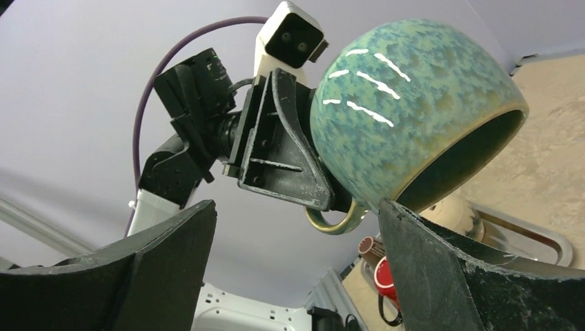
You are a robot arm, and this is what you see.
> is the spot at pixel (495, 129) behind the spot at pixel (284, 107) depth-wise
(yes/no)
no
> is the spot at pixel (91, 175) behind the spot at pixel (469, 58) depth-wise
(yes/no)
yes
> The spot at pixel (91, 175) to the spot at pixel (495, 129), how far? Tell me briefly.
The distance is about 73.8 cm.
> How far is the spot at pixel (469, 58) from the spot at pixel (221, 215)? Tell me briefly.
approx 66.3 cm
> Give the depth of the spot at pixel (221, 215) relative to the camera. Tell me briefly.
It's about 72.8 cm away.
